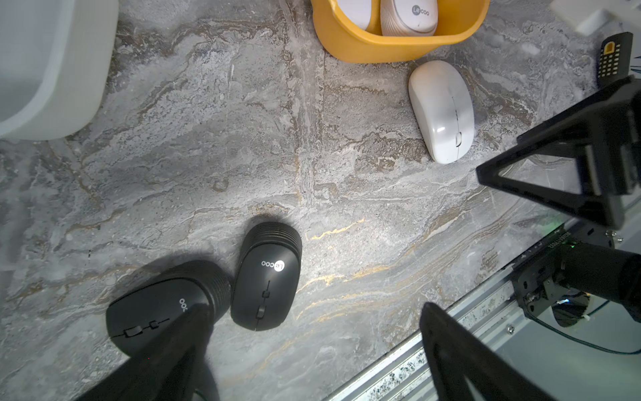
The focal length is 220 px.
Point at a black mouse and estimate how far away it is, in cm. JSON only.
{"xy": [265, 286], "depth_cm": 19.8}
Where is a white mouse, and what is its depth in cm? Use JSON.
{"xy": [439, 94], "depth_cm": 23.8}
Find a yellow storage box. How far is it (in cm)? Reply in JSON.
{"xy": [352, 45], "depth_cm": 19.4}
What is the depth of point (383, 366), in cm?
26.9
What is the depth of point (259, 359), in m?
0.23
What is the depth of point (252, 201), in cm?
22.1
